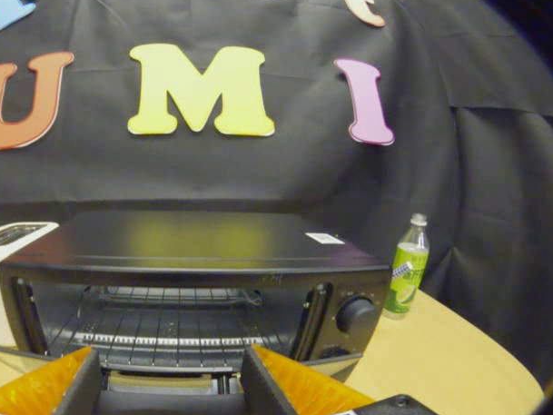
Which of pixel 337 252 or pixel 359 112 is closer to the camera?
pixel 337 252

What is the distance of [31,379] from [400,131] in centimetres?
97.2

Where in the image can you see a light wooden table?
(427, 344)

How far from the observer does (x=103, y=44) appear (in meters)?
0.53

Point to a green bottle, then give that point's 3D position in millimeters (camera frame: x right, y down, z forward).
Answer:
(408, 270), at (239, 109, 458)

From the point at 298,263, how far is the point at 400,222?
0.71 meters

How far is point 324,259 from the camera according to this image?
24.8cm

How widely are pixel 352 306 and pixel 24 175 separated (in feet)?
2.27

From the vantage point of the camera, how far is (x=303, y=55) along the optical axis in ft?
2.36

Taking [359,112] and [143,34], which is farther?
[359,112]

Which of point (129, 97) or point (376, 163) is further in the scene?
point (376, 163)

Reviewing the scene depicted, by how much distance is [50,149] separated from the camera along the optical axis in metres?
0.50

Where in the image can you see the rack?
[163,327]

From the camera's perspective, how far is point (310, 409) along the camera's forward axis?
0.08m

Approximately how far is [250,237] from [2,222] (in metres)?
0.60

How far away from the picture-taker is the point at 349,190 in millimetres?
772

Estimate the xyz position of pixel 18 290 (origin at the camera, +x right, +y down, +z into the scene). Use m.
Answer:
(-0.205, 0.076, 0.159)

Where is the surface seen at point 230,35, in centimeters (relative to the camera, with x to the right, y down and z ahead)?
(-6.8, -53.2, 65.4)

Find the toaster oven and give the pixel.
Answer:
(192,289)

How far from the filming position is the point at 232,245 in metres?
0.27

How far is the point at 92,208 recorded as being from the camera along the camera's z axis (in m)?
0.54
